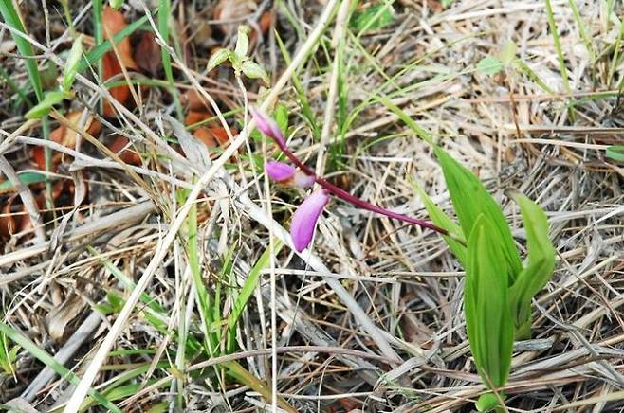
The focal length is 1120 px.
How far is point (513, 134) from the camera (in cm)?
87.8
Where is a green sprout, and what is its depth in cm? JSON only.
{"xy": [492, 270], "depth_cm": 61.7}
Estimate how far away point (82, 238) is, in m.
0.856
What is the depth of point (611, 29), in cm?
89.2
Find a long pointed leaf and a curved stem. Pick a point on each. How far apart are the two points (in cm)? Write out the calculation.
Long pointed leaf: at (536, 261), depth ≈ 60.5 cm
Curved stem: at (360, 202), depth ≈ 60.1 cm
Gap across the image ≈ 10.0 cm
Depth gap = 60.5 - 60.1 = 0.4 cm
Total distance = √(gap across the image² + depth gap²) = √(10.0² + 0.4²) = 10.0 cm
